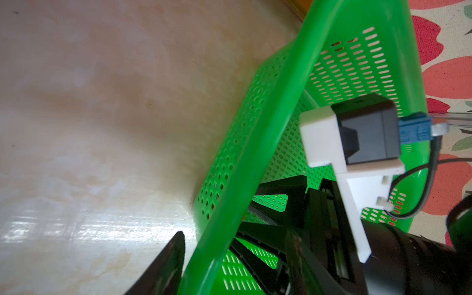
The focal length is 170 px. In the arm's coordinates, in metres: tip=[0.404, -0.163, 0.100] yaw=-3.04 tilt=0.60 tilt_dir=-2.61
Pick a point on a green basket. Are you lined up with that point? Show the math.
Green basket: pixel (351, 55)
Where the gripper would land if lowered straight down: (189, 181)
Gap right in the picture ~ 0.138 m
Gap up in the picture ~ 0.110 m
Picture right, in the arm's axes = (cos(yaw), sin(yaw)) = (cos(-3.04), sin(-3.04)) = (-0.995, -0.101)
Picture up, in the arm's axes = (-sin(yaw), cos(yaw)) = (0.101, -0.995)
Move = gap right * picture right + gap up * picture up = 0.138 * (-0.995, -0.101) + 0.110 * (0.101, -0.995) = (-0.126, -0.123) m
Goal = tip + move = (0.404, -0.163) + (-0.126, -0.123) = (0.278, -0.286) m
Length of the move = sqrt((-0.126)**2 + (-0.123)**2) = 0.176 m
Lined up (within 0.02 m)? 0.176 >= 0.02, so no
